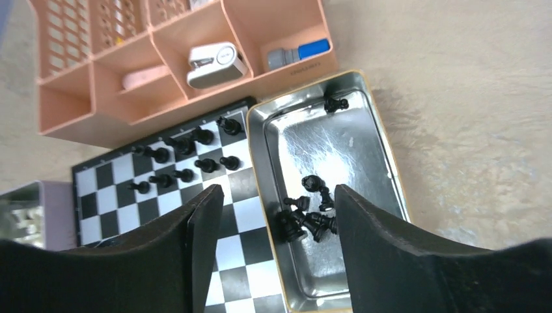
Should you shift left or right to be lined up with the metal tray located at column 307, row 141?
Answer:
Right
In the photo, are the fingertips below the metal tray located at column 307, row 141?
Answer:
Yes
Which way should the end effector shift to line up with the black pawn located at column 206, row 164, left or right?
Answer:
Left
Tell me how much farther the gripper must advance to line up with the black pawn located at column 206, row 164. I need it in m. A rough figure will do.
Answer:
Roughly 0.11 meters
